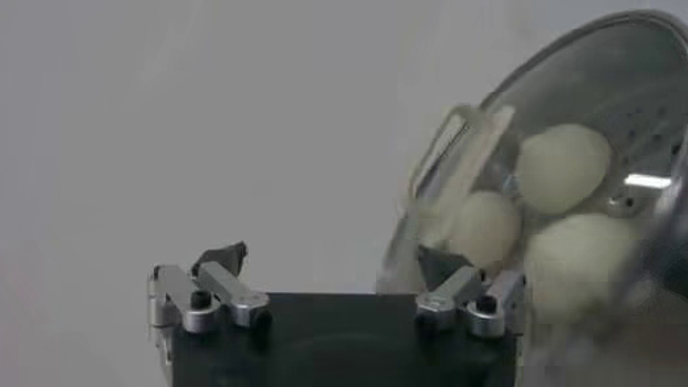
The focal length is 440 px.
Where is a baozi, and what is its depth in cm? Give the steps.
Position in the image: (563, 166)
Edges: (545, 131), (581, 202)
Apparent size = sqrt((581 - 545)^2 + (202 - 131)^2) = 80 px
Actual size ≈ 6.8 cm
Depth = focal length * actual size / apparent size = 440 * 6.8 / 80 = 37.4 cm
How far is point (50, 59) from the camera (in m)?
0.600
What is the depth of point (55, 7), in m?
0.605
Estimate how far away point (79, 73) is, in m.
0.604
